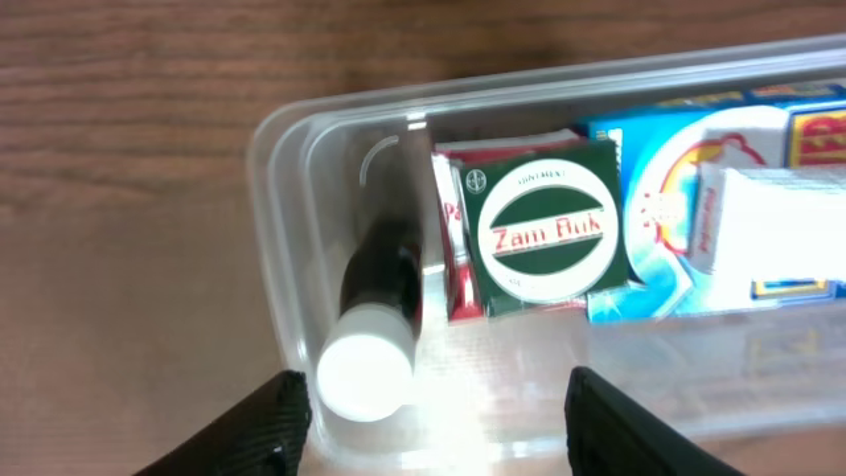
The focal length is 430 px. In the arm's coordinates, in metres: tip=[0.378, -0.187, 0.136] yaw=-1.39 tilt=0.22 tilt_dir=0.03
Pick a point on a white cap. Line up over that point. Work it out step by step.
White cap: at (365, 365)
Spot straight below the gripper: (416, 239)
Offset right in the image ≈ -0.016 m
Offset up in the image ≈ -0.012 m
Image right, in the arm's axes = (cos(yaw), sin(yaw)) = (cos(-1.39), sin(-1.39)) = (0.180, -0.984)
Image up, in the arm's axes = (-sin(yaw), cos(yaw)) = (0.984, 0.180)
Move = offset right · image right + offset up · image up = -0.016 · (0.180, -0.984) + (-0.012) · (0.984, 0.180) = (-0.015, 0.014) m
Target = tip + move = (0.378, -0.187) + (-0.015, 0.014) = (0.363, -0.173) m
Length of the move = √((-0.015)² + 0.014²) = 0.021 m
Lined up to begin with (within 0.02 m)? 0.021 ≥ 0.02, so no
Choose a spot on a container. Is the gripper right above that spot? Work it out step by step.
Container: at (732, 374)
Spot straight below the gripper: (416, 239)
Offset right in the image ≈ 0.197 m
Offset up in the image ≈ -0.086 m
Image right, in the arm's axes = (cos(yaw), sin(yaw)) = (cos(-1.39), sin(-1.39)) = (0.180, -0.984)
Image up, in the arm's axes = (-sin(yaw), cos(yaw)) = (0.984, 0.180)
Move = offset right · image right + offset up · image up = 0.197 · (0.180, -0.984) + (-0.086) · (0.984, 0.180) = (-0.049, -0.209) m
Target = tip + move = (0.378, -0.187) + (-0.049, -0.209) = (0.329, -0.396) m
Length of the move = √((-0.049)² + (-0.209)²) = 0.215 m
Lined up (within 0.02 m)? 0.215 ≥ 0.02, so no
